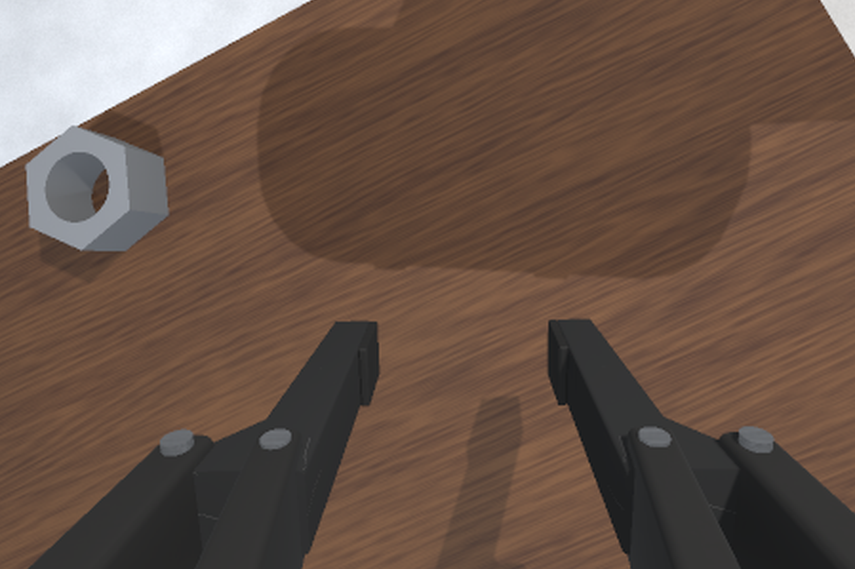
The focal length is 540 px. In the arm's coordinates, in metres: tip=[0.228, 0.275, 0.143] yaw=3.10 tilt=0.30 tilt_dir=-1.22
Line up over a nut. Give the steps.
Nut: at (75, 181)
Spot straight below the gripper: (479, 325)
Offset right in the picture ≈ -0.149 m
Offset up in the picture ≈ 0.053 m
Picture right, in the arm's axes = (cos(yaw), sin(yaw)) = (cos(3.10), sin(3.10)) = (-0.999, 0.042)
Picture up, in the arm's axes = (-sin(yaw), cos(yaw)) = (-0.042, -0.999)
Move = offset right × picture right + offset up × picture up = -0.149 × (-0.999, 0.042) + 0.053 × (-0.042, -0.999) = (0.147, -0.059) m
New position = tip + move = (0.228, 0.275) + (0.147, -0.059) = (0.375, 0.216) m
Distance to move = √(0.147² + (-0.059)²) = 0.158 m
Already lined up (within 0.02 m)? 0.158 ≥ 0.02, so no
